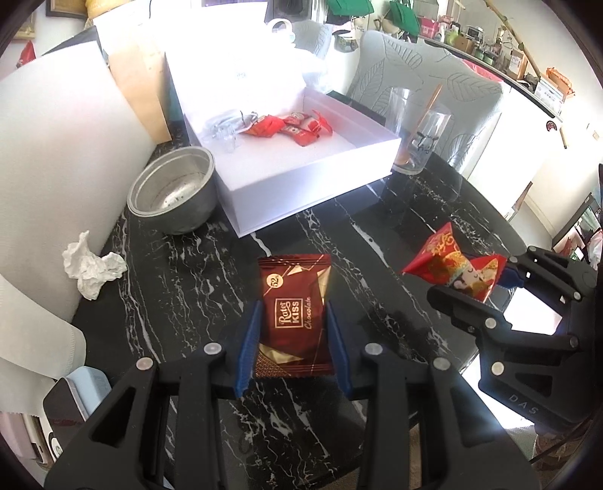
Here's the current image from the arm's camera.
### How much distance separates the camera from the dark red chocolate packet at 294,313?
11.7 cm

### How much distance separates the camera from point 264,303?
12.1 cm

### How much distance separates the camera from point 429,232?
23.7 cm

### How much distance separates the camera from the black marble worktop at 181,272?
19.9 cm

### How much distance separates the camera from point 421,147?
24.8 cm

